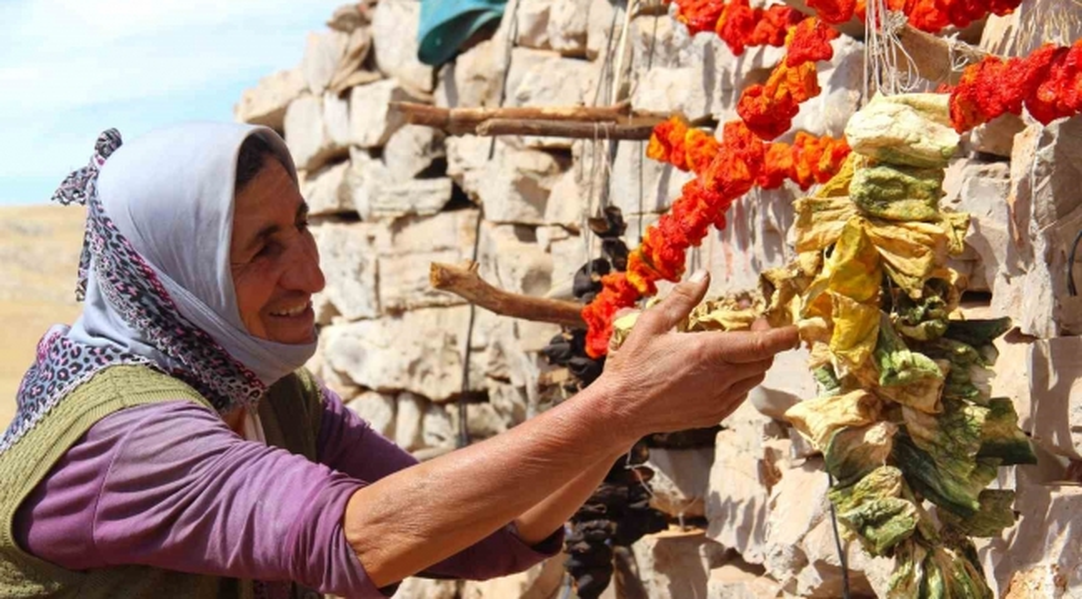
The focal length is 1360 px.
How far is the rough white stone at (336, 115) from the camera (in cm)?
688.7
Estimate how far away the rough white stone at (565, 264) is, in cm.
503.5
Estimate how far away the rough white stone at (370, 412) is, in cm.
641.0
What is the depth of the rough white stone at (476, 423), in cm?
575.4
